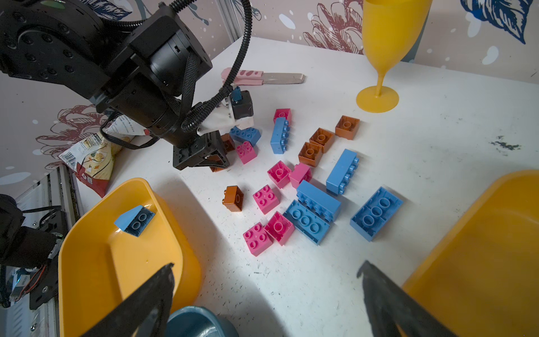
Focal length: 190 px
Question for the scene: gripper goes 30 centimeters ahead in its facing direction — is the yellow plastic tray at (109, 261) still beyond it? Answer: No
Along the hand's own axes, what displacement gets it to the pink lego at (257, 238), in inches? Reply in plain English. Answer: The hand-frame displacement from the fingertips to the pink lego at (257, 238) is 0.6 inches left, 4.9 inches down and 5.5 inches forward.
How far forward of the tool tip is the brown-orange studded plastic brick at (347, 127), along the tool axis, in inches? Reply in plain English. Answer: Counting only the direction the gripper points, the brown-orange studded plastic brick at (347, 127) is ahead of the jaw tips by 10.8 inches.
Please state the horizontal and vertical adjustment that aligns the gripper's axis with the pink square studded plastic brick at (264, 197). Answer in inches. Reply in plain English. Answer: The alignment correction needed for the pink square studded plastic brick at (264, 197) in gripper coordinates is 0.1 inches left and 3.7 inches down.
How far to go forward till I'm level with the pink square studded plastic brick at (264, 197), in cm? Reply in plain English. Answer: Depth-wise, along the approach, the pink square studded plastic brick at (264, 197) lies in front of the fingers by 19.2 centimeters.
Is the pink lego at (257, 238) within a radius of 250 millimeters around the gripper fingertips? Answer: Yes
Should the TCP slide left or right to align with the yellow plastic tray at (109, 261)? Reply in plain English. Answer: The yellow plastic tray at (109, 261) is positioned to the gripper's left.
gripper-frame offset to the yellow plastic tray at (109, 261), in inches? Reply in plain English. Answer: In the end effector's own frame, reaching the yellow plastic tray at (109, 261) takes a move of 11.2 inches left, 8.3 inches down and 6.8 inches forward.
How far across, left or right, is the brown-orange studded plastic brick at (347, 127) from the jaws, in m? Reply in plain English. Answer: The arm's lateral step to align the jaws with the brown-orange studded plastic brick at (347, 127) is 0.147 meters right.
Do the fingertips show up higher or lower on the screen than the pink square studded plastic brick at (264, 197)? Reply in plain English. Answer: In the image, the fingertips appear lower than the pink square studded plastic brick at (264, 197).
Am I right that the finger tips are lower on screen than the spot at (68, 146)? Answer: Yes.
